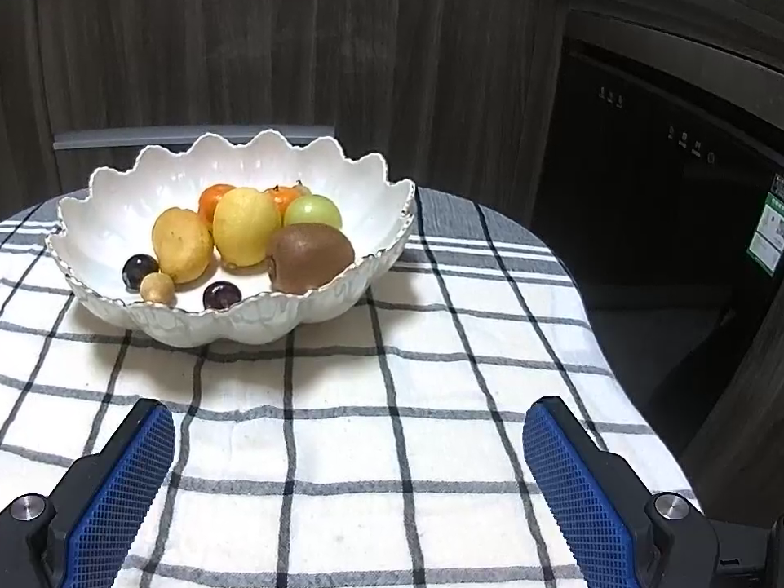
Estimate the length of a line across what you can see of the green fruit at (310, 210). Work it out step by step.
Real size ≈ 4.2 cm
Edge pixels: (286, 209), (339, 212)
Size in the image = √((339 − 286)² + (212 − 209)²) = 53 px
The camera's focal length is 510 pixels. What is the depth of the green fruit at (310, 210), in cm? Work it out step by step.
Distance = focal length × real size / size in the image = 510 × 4.2 / 53 = 40.4 cm
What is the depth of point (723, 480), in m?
0.374
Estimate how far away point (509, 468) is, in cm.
24.8
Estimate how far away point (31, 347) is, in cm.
30.8
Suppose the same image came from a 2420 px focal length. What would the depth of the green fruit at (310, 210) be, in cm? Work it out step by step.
Distance = focal length × real size / size in the image = 2420 × 4.2 / 53 = 191.8 cm
